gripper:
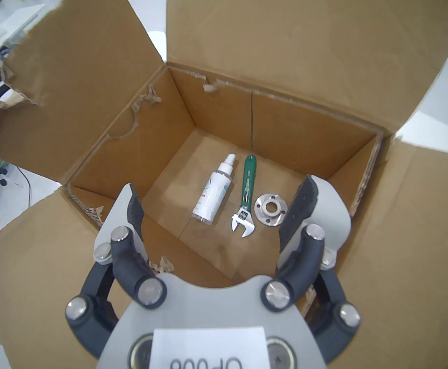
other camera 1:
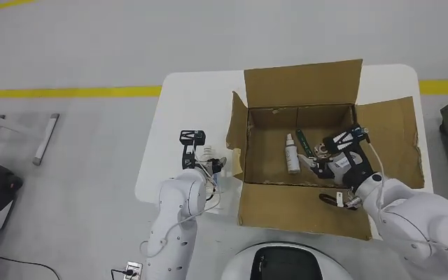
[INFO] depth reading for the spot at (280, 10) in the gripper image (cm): 14.8
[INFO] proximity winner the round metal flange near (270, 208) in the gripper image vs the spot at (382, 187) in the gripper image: spot at (382, 187) in the gripper image
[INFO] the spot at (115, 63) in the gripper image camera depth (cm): 20.3
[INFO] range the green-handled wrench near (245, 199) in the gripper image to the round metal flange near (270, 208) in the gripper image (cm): 4.6
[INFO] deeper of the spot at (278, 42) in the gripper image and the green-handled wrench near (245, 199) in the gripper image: green-handled wrench near (245, 199) in the gripper image
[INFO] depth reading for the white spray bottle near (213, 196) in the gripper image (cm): 28.7
